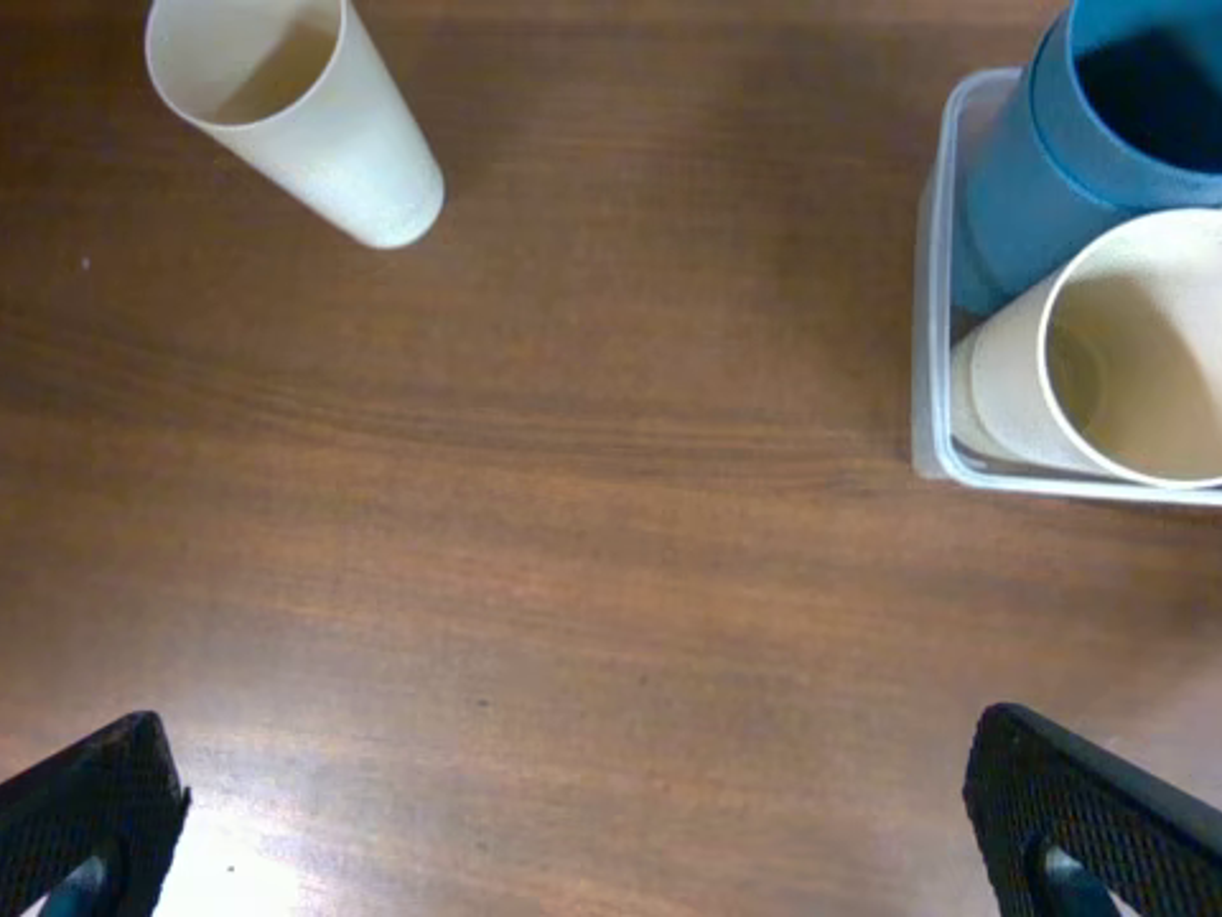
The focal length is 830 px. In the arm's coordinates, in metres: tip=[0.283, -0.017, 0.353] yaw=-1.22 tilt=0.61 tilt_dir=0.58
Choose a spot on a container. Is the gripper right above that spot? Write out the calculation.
Container: pixel (945, 322)
Spot straight below the gripper: (681, 611)
Gap right in the picture ≈ 0.117 m
Gap up in the picture ≈ 0.129 m
Picture right, in the arm's axes = (cos(yaw), sin(yaw)) = (cos(-1.22), sin(-1.22)) = (0.344, -0.939)
Picture up, in the arm's axes = (-sin(yaw), cos(yaw)) = (0.939, 0.344)
Move = gap right × picture right + gap up × picture up = 0.117 × (0.344, -0.939) + 0.129 × (0.939, 0.344) = (0.161, -0.065) m
Goal = tip + move = (0.283, -0.017) + (0.161, -0.065) = (0.444, -0.082) m
Distance to move = √(0.161² + (-0.065)²) = 0.174 m
Lined up (within 0.02 m)? 0.174 ≥ 0.02, so no
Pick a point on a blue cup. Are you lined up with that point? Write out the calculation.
Blue cup: pixel (1182, 98)
Spot straight below the gripper: (681, 611)
Gap right in the picture ≈ 0.199 m
Gap up in the picture ≈ 0.205 m
Picture right, in the arm's axes = (cos(yaw), sin(yaw)) = (cos(-1.22), sin(-1.22)) = (0.344, -0.939)
Picture up, in the arm's axes = (-sin(yaw), cos(yaw)) = (0.939, 0.344)
Move = gap right × picture right + gap up × picture up = 0.199 × (0.344, -0.939) + 0.205 × (0.939, 0.344) = (0.261, -0.116) m
Goal = tip + move = (0.283, -0.017) + (0.261, -0.116) = (0.544, -0.133) m
Distance to move = √(0.261² + (-0.116)²) = 0.286 m
Lined up (within 0.02 m)? 0.286 ≥ 0.02, so no
